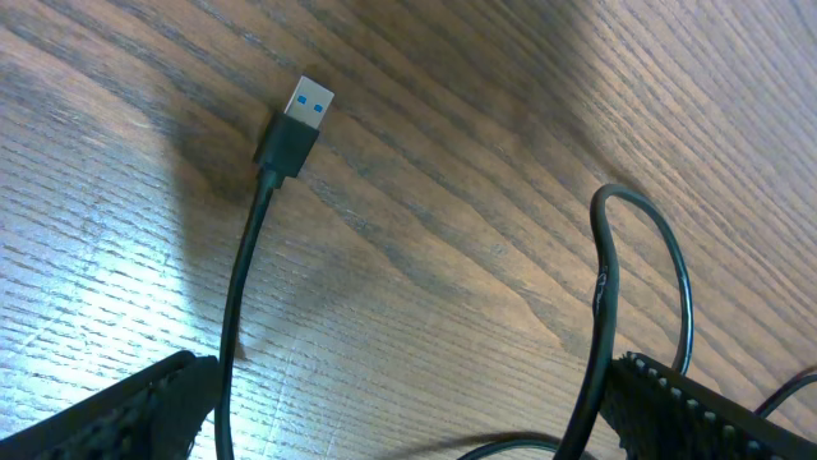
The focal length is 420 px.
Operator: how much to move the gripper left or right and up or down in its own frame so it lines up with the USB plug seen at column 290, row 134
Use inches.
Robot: To center the USB plug seen at column 290, row 134 on the tool axis, the gripper moves 1.4 in to the left and 1.7 in up.
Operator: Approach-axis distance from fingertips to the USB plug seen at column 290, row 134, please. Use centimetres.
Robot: Counting only the direction the gripper points, the USB plug seen at column 290, row 134 is ahead of the jaw tips by 5.7 cm.
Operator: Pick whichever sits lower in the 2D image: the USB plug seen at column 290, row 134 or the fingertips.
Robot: The fingertips are lower in the 2D image.
